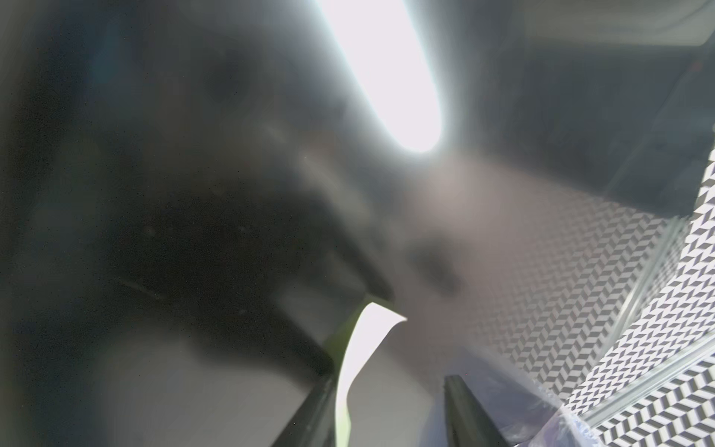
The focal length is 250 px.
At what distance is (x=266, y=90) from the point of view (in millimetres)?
61

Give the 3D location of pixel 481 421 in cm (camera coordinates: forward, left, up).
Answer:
(6.7, -2.9, -4.7)

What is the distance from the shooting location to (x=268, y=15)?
0.182 ft

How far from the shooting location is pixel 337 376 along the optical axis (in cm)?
9.3

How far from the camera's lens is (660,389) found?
2.223 ft

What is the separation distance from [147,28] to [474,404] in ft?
0.383

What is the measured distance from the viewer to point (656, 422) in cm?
65.6

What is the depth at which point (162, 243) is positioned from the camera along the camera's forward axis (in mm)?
68

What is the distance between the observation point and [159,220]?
2.58 inches

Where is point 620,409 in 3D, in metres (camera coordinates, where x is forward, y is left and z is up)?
(0.708, -0.707, -0.466)

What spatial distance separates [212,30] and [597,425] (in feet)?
3.656

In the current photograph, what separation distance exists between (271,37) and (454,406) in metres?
0.104

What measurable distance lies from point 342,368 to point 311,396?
0.018m

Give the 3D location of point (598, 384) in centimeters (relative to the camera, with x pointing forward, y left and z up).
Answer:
(64.1, -58.2, -36.1)

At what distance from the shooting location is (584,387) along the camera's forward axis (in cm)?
63.7

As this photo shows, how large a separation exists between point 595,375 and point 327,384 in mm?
834

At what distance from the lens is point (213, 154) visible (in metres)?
0.063
